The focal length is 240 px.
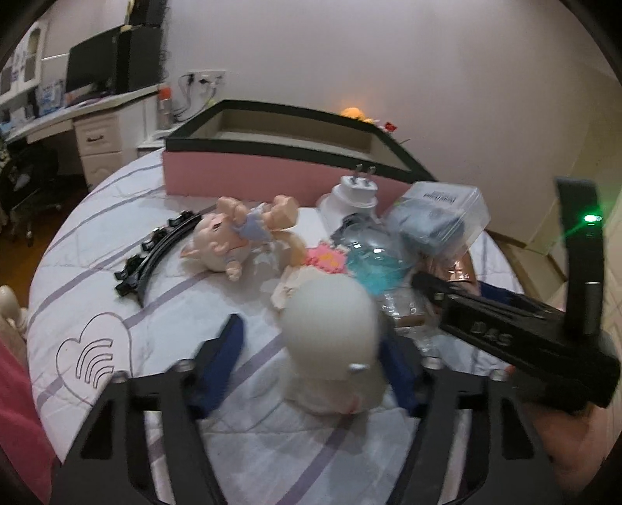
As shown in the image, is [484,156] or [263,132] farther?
[484,156]

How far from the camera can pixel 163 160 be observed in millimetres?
185

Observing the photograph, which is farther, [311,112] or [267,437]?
[311,112]

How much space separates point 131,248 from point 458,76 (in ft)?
6.04

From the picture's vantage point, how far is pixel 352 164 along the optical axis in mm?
208

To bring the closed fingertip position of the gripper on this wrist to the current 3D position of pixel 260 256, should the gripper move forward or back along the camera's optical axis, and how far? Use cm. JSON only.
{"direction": "forward", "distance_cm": 4.4}

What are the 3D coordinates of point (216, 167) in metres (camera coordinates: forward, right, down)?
(0.198, -0.081, -0.080)

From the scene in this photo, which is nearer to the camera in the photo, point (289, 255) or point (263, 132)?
point (289, 255)

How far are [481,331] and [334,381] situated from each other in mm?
77

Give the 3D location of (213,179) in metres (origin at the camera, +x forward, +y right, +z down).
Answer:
(0.206, -0.086, -0.072)

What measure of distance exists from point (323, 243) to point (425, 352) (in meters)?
0.10

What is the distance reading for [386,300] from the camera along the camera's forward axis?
6.27 inches

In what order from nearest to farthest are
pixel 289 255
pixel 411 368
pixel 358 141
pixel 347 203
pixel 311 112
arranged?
pixel 411 368
pixel 289 255
pixel 347 203
pixel 311 112
pixel 358 141

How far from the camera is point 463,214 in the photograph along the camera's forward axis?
13.7 cm

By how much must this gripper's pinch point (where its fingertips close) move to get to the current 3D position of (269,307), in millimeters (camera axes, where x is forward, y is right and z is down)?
(14, -22, -3)

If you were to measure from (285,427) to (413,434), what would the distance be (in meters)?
0.07

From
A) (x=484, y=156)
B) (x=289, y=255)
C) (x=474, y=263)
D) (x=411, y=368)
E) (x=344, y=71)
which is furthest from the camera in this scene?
(x=484, y=156)

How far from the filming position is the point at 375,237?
0.18 m

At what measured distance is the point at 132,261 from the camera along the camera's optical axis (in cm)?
13.0

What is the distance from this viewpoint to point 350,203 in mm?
182

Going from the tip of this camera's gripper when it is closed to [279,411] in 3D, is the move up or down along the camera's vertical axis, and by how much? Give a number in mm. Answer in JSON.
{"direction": "down", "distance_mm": 42}

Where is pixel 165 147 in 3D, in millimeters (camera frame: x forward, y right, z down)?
(179, -131, -101)

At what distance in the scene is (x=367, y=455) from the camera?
3.44 inches

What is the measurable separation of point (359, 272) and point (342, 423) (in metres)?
0.10

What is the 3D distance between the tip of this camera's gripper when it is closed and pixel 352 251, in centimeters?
6.7

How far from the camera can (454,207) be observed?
145 millimetres

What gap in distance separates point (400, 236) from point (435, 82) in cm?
158.4
